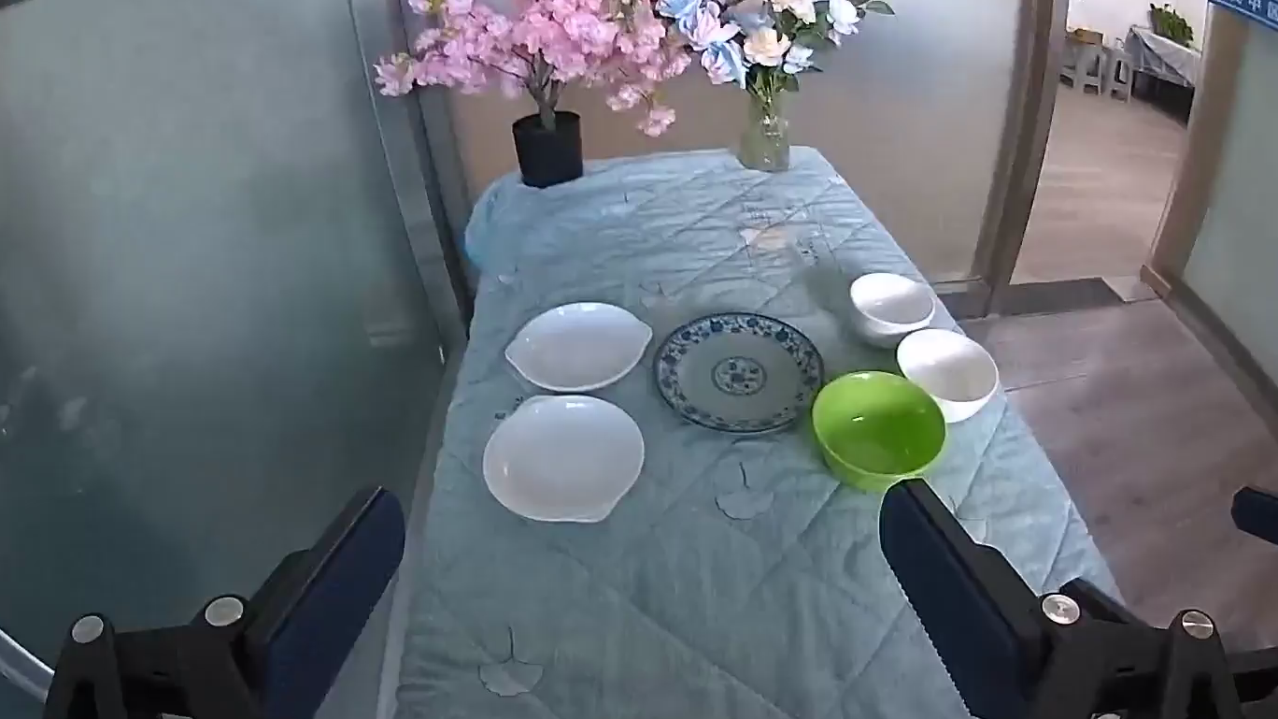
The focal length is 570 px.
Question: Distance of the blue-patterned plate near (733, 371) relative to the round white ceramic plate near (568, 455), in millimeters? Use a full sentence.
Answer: The estimated distance from the blue-patterned plate near (733, 371) to the round white ceramic plate near (568, 455) is 193 millimeters.

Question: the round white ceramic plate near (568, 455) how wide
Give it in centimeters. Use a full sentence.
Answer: The width of the round white ceramic plate near (568, 455) is 14.7 centimeters.

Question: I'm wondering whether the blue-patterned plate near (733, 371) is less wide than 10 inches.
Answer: Yes.

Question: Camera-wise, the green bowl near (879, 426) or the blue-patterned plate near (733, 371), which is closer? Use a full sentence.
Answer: Between the blue-patterned plate near (733, 371) and the green bowl near (879, 426), the nearer to the camera turns out to be the green bowl.

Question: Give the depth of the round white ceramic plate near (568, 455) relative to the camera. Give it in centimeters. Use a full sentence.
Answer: Relative to the camera, the round white ceramic plate near (568, 455) sits at a depth of 51.4 centimeters.

